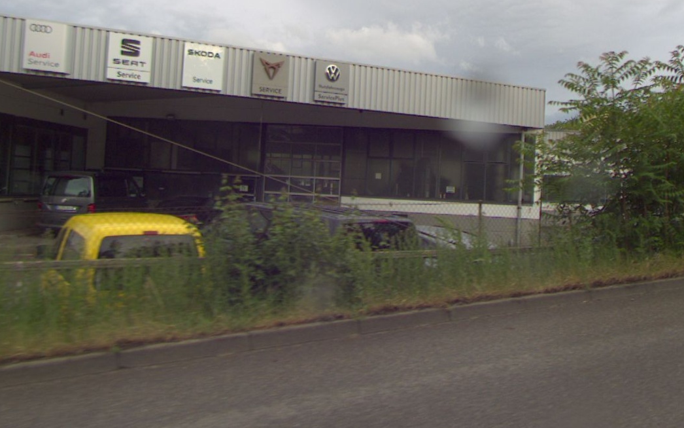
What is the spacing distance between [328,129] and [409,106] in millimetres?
4403

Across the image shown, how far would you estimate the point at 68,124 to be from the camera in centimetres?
2480

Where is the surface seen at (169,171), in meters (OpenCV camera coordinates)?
(-6.66, -1.57, 24.80)

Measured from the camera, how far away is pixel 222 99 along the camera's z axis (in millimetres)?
24396

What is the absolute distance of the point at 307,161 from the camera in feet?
80.6

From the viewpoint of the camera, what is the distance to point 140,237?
20.5ft

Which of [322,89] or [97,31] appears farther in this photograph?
[322,89]

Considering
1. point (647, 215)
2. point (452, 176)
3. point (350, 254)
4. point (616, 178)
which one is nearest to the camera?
point (350, 254)

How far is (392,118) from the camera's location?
2392 cm

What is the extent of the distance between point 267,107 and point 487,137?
8.33 meters

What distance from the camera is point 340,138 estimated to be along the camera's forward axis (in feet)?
79.7

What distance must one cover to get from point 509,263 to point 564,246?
138cm

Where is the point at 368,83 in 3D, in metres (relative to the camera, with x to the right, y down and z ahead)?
(0.84, -4.02, 20.37)

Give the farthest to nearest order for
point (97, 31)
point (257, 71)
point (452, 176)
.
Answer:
point (452, 176) > point (257, 71) > point (97, 31)

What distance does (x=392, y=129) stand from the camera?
24.0m

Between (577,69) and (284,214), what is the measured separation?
543 cm

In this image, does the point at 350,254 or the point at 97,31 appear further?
the point at 97,31

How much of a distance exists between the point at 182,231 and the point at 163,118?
19611 mm

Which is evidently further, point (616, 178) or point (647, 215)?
point (647, 215)

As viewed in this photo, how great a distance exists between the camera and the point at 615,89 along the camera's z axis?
29.6 ft

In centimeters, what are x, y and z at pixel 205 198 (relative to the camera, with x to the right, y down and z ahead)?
(-144, -16, 674)

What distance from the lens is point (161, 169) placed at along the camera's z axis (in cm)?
2675

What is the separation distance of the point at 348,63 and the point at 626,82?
1174cm
